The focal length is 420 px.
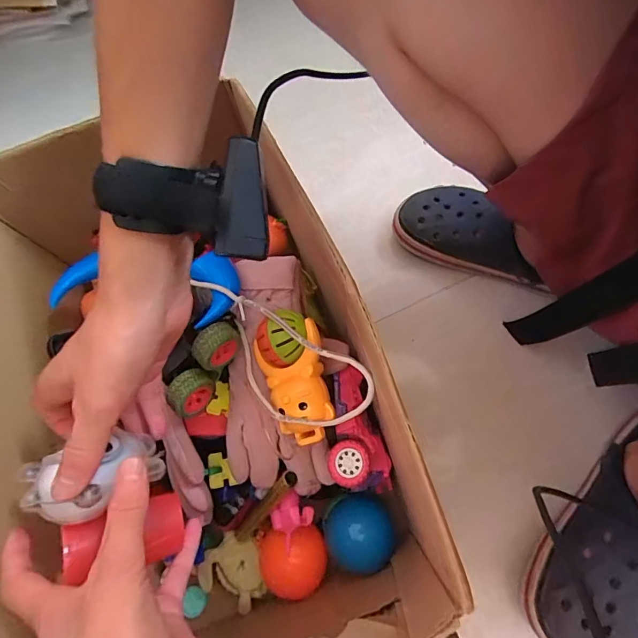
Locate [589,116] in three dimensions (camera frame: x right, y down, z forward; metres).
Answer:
(0.154, -0.115, 0.224)

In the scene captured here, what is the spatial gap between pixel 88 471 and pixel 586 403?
482 mm

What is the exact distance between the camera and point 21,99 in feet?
2.93

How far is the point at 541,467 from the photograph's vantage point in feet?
1.52

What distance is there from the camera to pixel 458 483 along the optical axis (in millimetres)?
472

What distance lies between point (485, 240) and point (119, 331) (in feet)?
1.34

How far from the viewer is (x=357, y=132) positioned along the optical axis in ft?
1.97

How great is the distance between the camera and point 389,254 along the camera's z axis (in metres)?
0.53

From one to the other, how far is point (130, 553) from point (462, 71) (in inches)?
12.09

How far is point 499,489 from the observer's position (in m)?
0.46

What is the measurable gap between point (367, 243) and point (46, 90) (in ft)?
2.77

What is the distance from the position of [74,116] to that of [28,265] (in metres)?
0.75

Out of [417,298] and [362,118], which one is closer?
[417,298]

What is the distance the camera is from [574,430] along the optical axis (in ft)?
1.52

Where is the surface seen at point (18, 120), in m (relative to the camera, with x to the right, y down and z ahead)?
(-0.676, -0.451, 0.928)

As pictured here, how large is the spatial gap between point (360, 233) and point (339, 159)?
142 millimetres

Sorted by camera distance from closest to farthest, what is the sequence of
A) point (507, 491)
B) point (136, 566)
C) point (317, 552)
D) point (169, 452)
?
point (136, 566) → point (169, 452) → point (317, 552) → point (507, 491)

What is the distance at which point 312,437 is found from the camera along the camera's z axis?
0.35 m

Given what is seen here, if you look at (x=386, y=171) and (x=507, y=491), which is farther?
(x=386, y=171)

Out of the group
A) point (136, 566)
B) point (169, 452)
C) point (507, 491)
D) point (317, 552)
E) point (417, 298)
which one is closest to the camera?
point (136, 566)

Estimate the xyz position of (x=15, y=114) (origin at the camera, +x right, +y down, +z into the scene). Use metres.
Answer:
(-0.678, -0.459, 0.919)

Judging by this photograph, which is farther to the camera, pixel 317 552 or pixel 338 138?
pixel 338 138

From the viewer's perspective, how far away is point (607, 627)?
37.2cm
